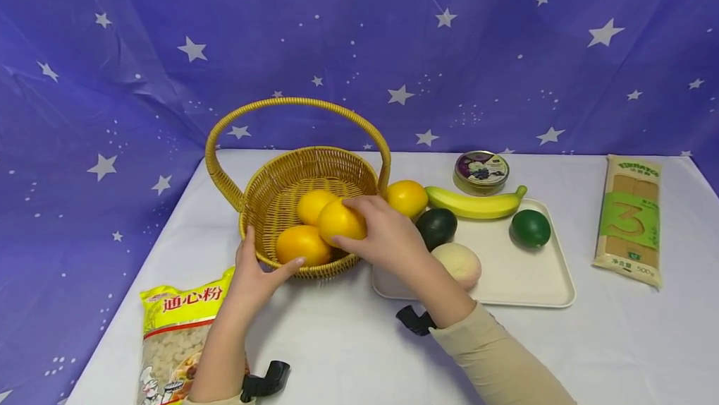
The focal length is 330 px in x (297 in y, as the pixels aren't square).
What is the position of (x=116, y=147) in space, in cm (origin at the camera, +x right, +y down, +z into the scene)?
(-35.4, -9.0, 48.9)

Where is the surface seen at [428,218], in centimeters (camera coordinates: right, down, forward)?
(10.9, 2.9, 52.3)

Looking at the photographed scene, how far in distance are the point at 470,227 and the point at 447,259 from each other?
0.124 meters

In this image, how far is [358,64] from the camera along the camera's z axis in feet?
1.827

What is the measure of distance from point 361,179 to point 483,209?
223 millimetres

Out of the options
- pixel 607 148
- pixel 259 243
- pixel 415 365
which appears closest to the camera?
pixel 415 365

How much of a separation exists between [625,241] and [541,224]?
14.0 cm

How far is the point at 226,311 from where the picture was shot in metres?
0.398

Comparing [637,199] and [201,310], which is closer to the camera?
[201,310]

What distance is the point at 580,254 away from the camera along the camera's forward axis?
0.531 m

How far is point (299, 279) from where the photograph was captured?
1.742 ft

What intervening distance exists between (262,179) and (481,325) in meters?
0.432

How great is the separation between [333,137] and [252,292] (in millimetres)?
389

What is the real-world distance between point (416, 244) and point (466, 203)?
22.5 centimetres

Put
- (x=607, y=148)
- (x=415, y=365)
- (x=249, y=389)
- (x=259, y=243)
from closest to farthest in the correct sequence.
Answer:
(x=249, y=389)
(x=415, y=365)
(x=259, y=243)
(x=607, y=148)

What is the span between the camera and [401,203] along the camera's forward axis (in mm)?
548

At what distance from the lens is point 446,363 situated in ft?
1.445

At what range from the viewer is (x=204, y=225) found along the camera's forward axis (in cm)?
60.2

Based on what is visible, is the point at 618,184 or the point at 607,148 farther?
the point at 607,148

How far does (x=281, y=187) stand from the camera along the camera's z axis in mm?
641

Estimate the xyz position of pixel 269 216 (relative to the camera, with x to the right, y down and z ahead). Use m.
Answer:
(-0.164, 0.027, 0.608)

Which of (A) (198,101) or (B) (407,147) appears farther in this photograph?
(B) (407,147)

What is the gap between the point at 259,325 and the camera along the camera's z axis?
1.597ft
